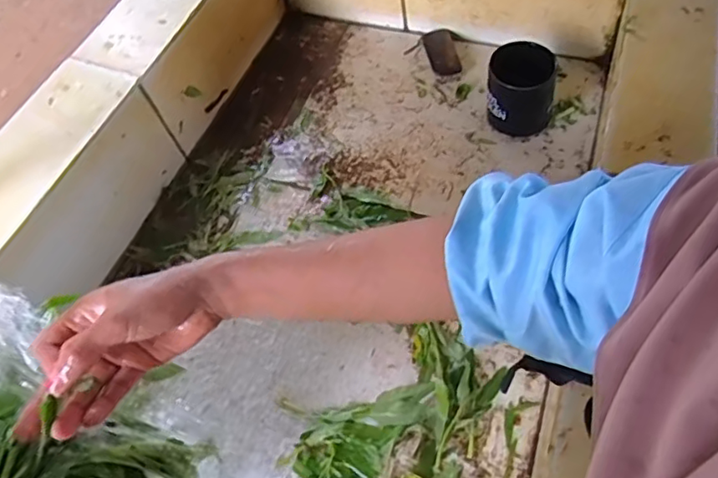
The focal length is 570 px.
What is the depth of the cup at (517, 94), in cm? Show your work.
Opposite edges: (521, 40), (521, 136)
Real size ≈ 12.5 cm
Size in pixels = 136 - 40 = 96 px
Distance = focal length * real size / size in pixels = 570 * 12.5 / 96 = 74.2 cm
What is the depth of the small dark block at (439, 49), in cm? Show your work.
Opposite edges: (434, 30), (450, 75)
Real size ≈ 7.2 cm
Size in pixels = sqrt((450 - 434)^2 + (75 - 30)^2) = 48 px
Distance = focal length * real size / size in pixels = 570 * 7.2 / 48 = 85.5 cm
